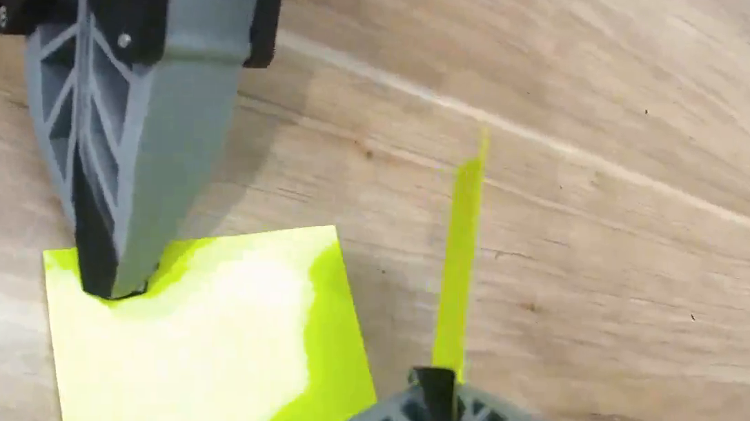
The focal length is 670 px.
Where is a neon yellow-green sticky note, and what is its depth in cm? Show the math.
Position in the image: (196, 384)
Opposite edges: (62, 418), (370, 373)
Span in pixels = √((370 - 62)² + (418 - 373)²) = 311 px
True span ≈ 8.0 cm
Distance = focal length · true span / span in pixels = 670 · 8.0 / 311 = 17.2 cm
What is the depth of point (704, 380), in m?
0.293
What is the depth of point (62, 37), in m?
0.138
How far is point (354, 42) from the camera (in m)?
0.230
